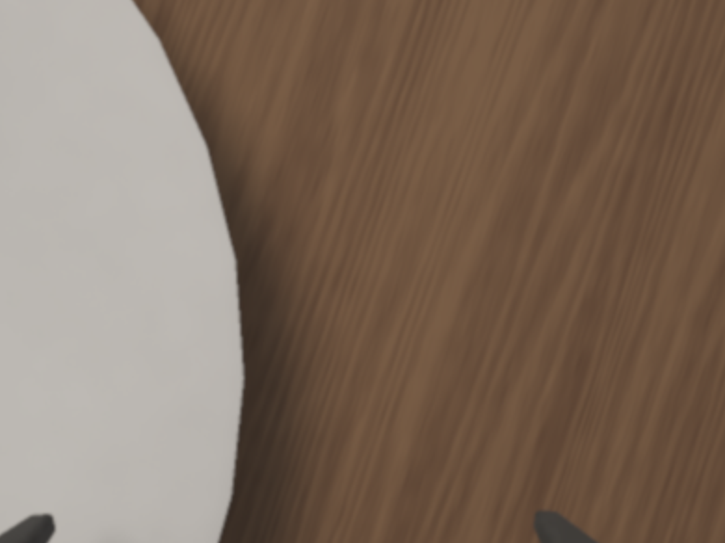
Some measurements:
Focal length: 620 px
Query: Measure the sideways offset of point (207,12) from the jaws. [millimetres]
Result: left 23 mm
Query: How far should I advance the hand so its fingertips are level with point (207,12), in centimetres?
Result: roughly 6.7 cm
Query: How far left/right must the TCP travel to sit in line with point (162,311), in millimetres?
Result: left 28 mm
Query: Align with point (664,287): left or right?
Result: right
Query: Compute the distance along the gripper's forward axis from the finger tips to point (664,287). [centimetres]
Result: roughly 4.5 cm
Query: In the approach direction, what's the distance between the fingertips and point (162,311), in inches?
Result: roughly 1.0 in
